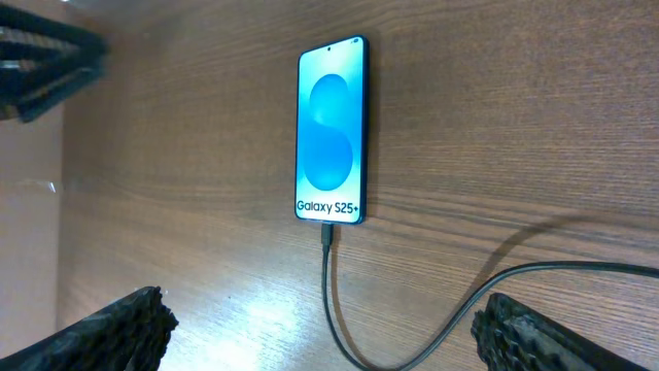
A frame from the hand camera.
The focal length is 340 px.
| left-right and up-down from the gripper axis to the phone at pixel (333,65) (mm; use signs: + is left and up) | (-4, 44) |
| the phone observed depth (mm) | 295 |
